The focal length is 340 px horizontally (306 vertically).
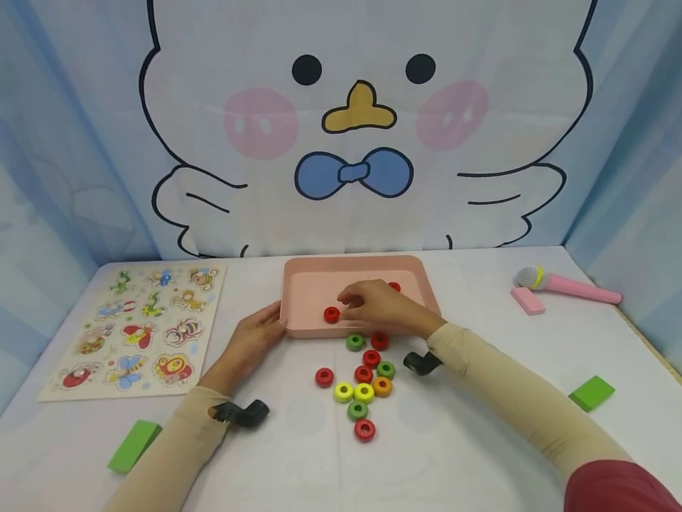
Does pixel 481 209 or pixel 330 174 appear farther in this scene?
pixel 481 209

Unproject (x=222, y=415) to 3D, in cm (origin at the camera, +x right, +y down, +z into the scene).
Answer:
(-15.3, 22.6, 43.7)

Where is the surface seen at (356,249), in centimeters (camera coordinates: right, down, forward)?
(3.5, -1.5, 75.8)

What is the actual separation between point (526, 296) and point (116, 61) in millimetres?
767

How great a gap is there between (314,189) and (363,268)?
0.615 ft

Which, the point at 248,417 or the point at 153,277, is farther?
the point at 153,277

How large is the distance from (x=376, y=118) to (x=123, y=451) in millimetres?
617

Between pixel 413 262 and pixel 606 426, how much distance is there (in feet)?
1.239

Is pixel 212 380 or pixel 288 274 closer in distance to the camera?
pixel 212 380

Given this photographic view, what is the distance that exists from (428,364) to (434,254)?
0.333 metres

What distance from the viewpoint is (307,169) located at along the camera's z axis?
602mm

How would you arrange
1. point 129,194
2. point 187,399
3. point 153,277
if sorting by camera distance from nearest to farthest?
point 187,399, point 129,194, point 153,277

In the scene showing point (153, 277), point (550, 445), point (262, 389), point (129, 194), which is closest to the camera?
point (550, 445)

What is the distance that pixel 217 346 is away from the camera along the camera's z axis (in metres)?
0.557

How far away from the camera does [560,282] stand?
25.78 inches

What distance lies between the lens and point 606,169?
0.655 meters

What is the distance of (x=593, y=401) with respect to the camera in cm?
49.8

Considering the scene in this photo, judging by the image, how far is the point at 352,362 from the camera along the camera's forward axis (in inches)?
21.45

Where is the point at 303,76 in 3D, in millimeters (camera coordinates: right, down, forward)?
(-52, -275, 479)

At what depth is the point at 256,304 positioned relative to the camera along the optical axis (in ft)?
2.096

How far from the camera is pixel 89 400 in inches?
18.73

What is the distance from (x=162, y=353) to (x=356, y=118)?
518 millimetres

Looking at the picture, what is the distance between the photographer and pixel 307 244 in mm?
735
